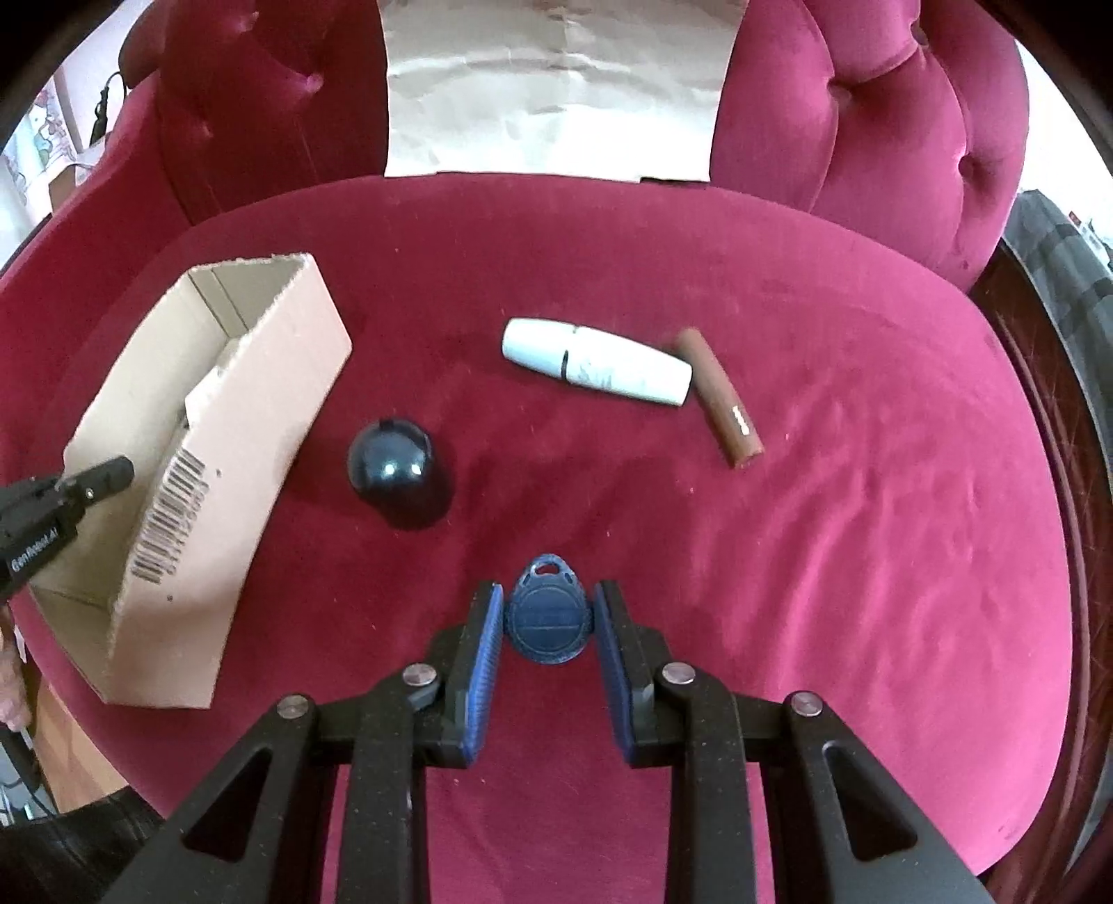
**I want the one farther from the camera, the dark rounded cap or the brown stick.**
Of the dark rounded cap and the brown stick, the camera is farther from the brown stick.

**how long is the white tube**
From one end to the other, the white tube is roughly 3.5 in.

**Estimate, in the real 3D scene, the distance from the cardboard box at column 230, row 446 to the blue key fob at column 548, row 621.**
The vector from the cardboard box to the blue key fob has a length of 5.7 in.

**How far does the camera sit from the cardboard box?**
The depth at the cardboard box is 5.6 in.

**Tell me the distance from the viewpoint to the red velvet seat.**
The range from the camera to the red velvet seat is 6.6 in.

